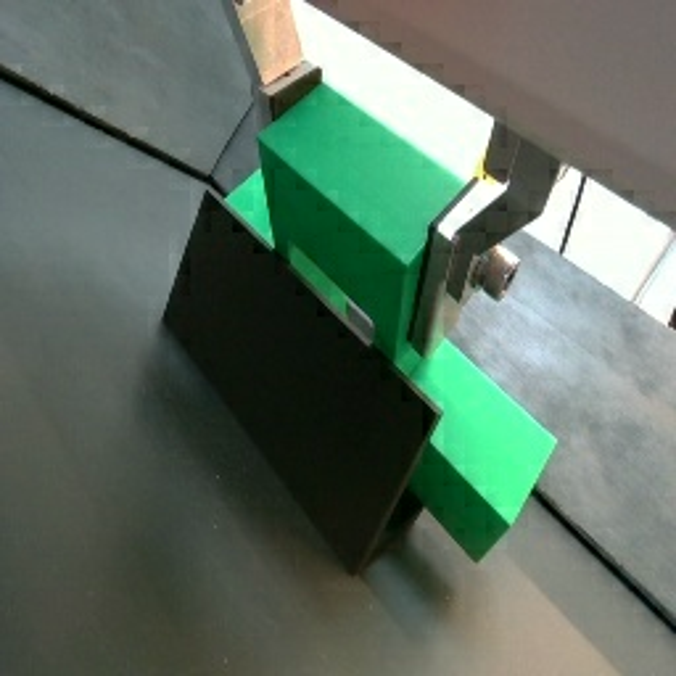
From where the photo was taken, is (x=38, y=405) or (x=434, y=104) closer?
(x=38, y=405)

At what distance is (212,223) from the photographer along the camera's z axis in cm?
17.1

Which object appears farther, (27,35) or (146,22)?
(146,22)

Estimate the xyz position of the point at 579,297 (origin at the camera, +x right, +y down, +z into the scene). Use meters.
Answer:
(0.242, -0.032, 0.397)

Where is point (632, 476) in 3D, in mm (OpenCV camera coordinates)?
(232, 78, 313)

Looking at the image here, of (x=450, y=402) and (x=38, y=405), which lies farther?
(x=450, y=402)

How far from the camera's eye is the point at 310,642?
0.342 feet

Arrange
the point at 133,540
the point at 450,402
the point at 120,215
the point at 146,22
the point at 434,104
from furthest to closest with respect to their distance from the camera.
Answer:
the point at 434,104
the point at 146,22
the point at 120,215
the point at 450,402
the point at 133,540

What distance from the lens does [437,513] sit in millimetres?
169

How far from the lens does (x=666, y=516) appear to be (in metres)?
0.30

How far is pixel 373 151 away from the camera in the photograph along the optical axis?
0.17 meters

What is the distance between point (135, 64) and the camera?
0.42m

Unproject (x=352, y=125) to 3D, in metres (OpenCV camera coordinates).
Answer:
(0.010, -0.069, 0.177)

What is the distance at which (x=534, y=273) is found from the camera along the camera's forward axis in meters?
0.41

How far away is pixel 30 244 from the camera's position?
0.552 feet

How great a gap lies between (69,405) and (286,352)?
68mm

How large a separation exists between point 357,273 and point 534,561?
6.31 inches

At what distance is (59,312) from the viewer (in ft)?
0.48

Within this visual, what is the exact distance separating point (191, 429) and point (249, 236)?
59 mm

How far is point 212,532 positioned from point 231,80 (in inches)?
21.10

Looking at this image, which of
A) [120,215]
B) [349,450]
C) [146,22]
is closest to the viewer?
[349,450]

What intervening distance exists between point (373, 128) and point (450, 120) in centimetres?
47.3

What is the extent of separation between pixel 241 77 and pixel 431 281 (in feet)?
1.69
